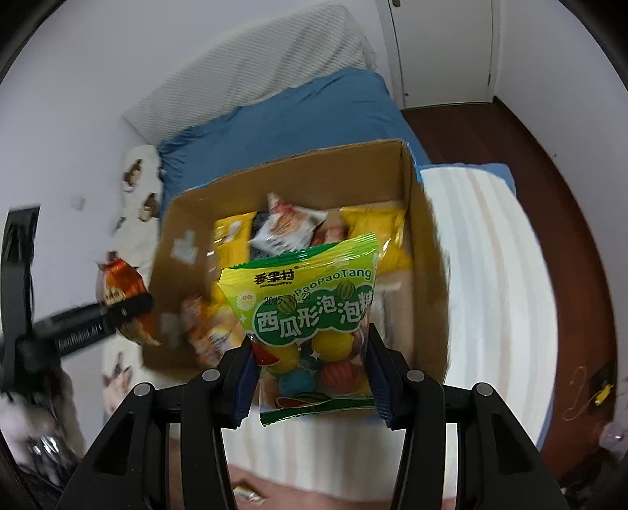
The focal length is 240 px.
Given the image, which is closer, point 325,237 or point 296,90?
point 325,237

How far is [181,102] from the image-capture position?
1100 mm

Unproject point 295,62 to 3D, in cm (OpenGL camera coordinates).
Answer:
(-9.0, 114.8, -100.4)

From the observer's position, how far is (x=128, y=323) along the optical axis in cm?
15.8

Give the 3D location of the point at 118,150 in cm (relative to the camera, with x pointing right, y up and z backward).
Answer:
(-122.9, 73.6, -103.4)

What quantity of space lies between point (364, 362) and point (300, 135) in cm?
103.2

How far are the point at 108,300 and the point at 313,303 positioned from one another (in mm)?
178

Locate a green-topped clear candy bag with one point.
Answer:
(309,314)

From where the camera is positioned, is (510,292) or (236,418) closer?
(236,418)

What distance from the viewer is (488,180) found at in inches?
11.09

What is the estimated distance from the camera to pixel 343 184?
28.5 centimetres

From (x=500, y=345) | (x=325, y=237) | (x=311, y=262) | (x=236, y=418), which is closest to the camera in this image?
(x=236, y=418)

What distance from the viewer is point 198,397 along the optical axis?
0.209 feet

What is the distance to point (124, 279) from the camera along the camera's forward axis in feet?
0.538

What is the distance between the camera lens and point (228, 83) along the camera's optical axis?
1.065 meters

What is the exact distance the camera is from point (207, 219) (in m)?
0.366

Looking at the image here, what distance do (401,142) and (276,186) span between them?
0.160 m

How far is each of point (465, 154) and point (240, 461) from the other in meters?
1.707
